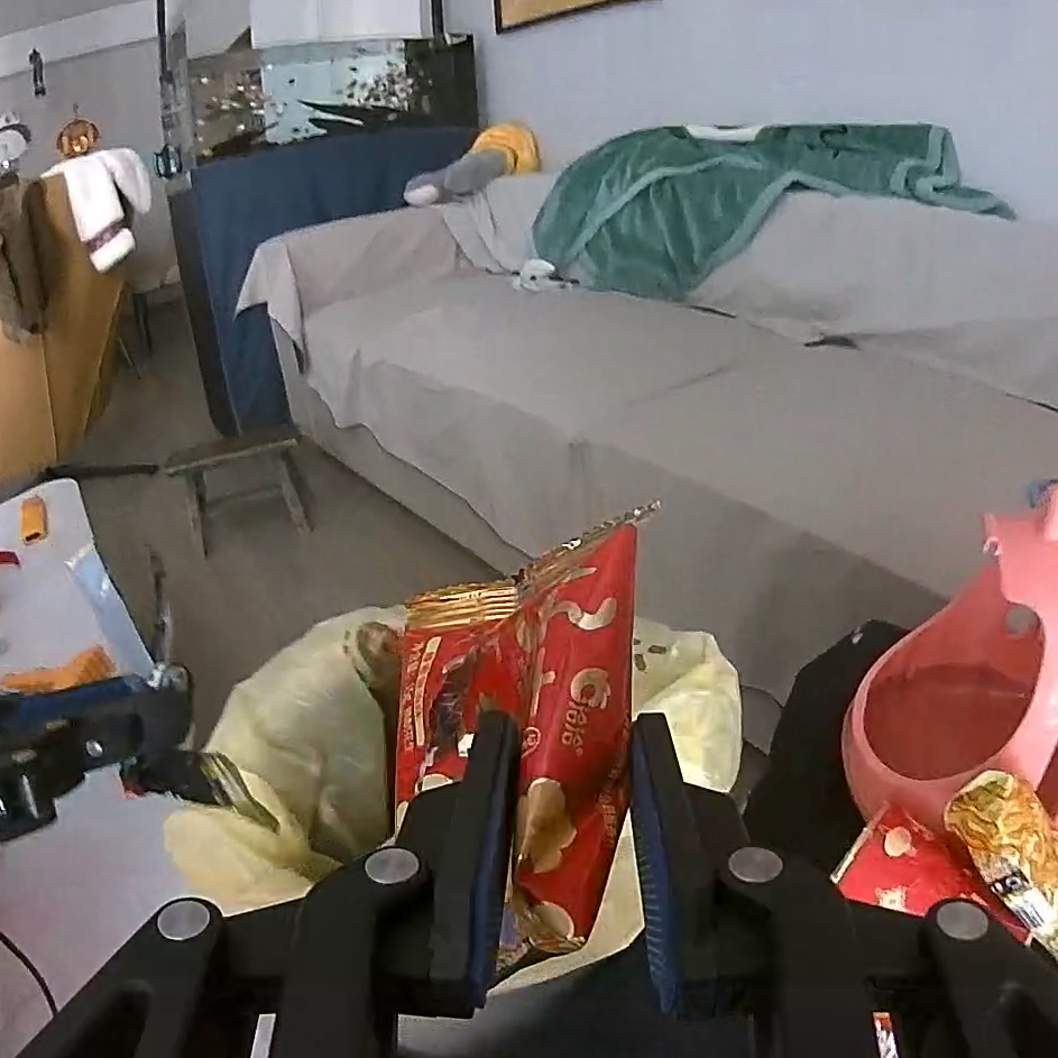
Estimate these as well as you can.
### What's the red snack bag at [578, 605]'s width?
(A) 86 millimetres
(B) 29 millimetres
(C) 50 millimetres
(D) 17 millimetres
(D) 17 millimetres

